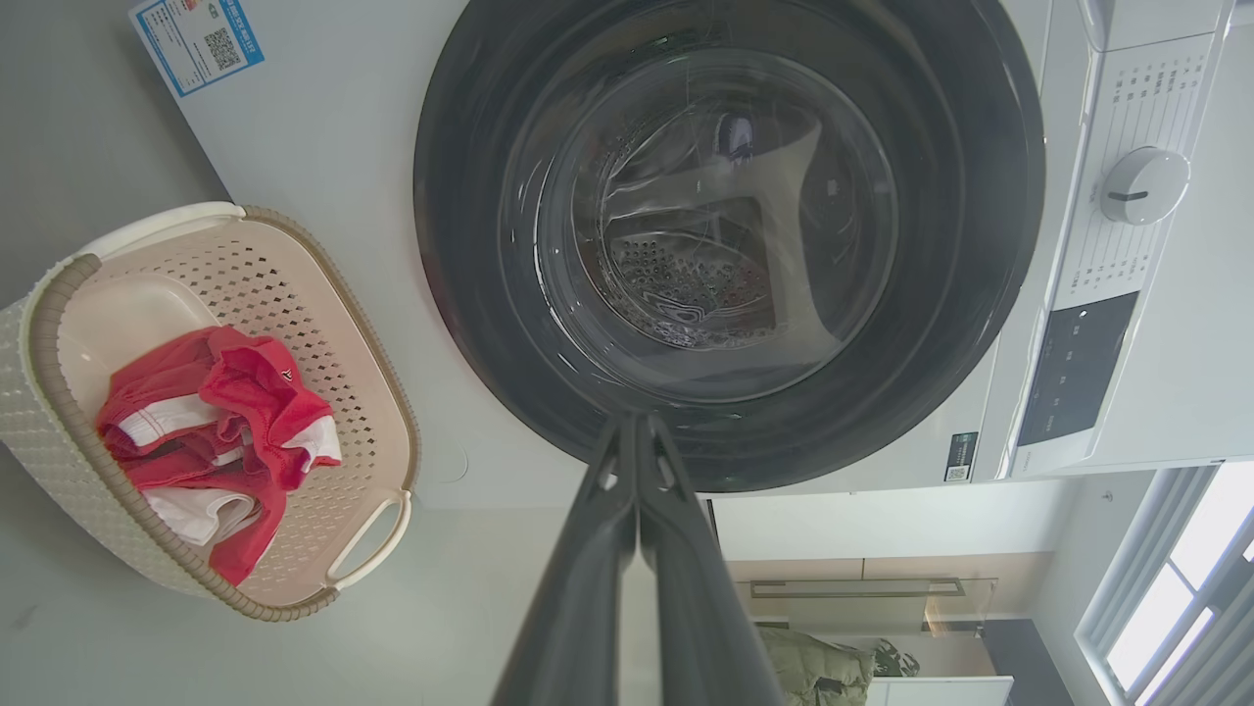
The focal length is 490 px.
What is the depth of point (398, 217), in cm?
40.8
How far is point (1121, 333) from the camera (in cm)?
36.5
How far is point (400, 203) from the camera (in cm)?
40.2
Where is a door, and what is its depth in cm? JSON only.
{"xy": [470, 293], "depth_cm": 39.6}
